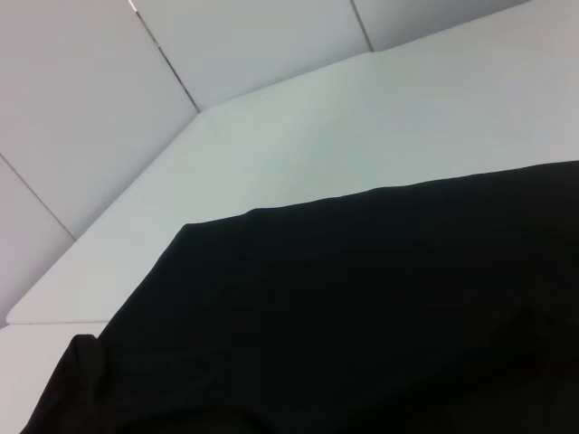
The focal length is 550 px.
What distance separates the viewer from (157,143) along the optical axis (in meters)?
1.08

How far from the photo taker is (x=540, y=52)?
2.086ft

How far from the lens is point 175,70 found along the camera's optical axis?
1.12 m

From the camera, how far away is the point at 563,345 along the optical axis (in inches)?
12.88

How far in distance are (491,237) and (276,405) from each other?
20.8cm

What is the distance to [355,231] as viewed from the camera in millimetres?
529

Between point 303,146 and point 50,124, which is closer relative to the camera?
point 303,146

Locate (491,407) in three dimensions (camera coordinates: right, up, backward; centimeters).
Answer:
(11.4, -10.9, -32.0)

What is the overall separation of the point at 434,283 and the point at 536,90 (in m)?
0.28

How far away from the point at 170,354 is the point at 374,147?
1.072 feet

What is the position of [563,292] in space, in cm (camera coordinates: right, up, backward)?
(17.3, -4.8, -35.7)

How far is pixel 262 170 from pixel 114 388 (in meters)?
0.35

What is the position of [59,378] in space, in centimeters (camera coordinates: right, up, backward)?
(-24.5, -16.7, -57.6)

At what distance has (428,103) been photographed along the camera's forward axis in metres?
0.67

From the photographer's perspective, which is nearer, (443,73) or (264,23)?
(443,73)

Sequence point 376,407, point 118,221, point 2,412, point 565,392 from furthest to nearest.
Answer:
1. point 118,221
2. point 2,412
3. point 376,407
4. point 565,392

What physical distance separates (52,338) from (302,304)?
0.37m

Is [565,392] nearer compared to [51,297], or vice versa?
[565,392]

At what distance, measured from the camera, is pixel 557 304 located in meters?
0.35

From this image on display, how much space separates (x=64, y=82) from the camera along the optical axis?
931 mm

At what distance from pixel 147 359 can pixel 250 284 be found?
0.12 metres

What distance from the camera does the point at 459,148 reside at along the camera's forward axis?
55.7 centimetres

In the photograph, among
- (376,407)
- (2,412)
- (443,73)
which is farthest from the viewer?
(443,73)
